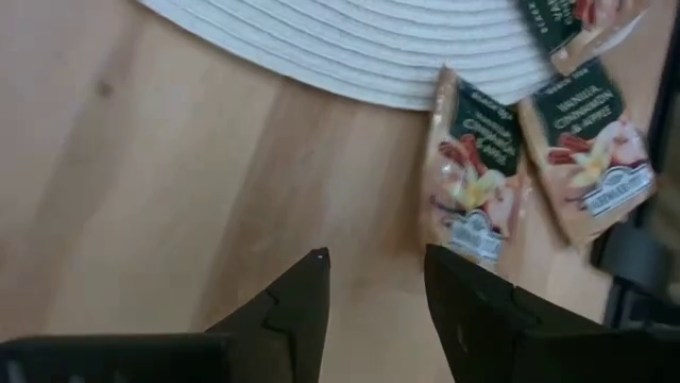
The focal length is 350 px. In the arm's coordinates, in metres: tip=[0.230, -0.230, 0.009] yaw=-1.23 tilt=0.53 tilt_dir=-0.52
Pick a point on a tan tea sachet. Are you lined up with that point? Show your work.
Tan tea sachet: at (581, 134)
Going straight down, the gripper lands at: (360, 250)
Error right in the image ≈ 0.102 m
Error up in the image ≈ 0.045 m
Image right, in the arm's axes = (cos(yaw), sin(yaw)) = (cos(-1.23), sin(-1.23)) = (0.334, -0.942)
Image up, in the arm's axes = (-sin(yaw), cos(yaw)) = (0.942, 0.334)
Move = error right × image right + error up × image up = 0.102 × (0.334, -0.942) + 0.045 × (0.942, 0.334) = (0.076, -0.081) m
Target = tip + move = (0.230, -0.230) + (0.076, -0.081) = (0.306, -0.311) m
Length of the move = √(0.076² + (-0.081)²) = 0.111 m
Lined up (within 0.02 m)? 0.111 ≥ 0.02, so no
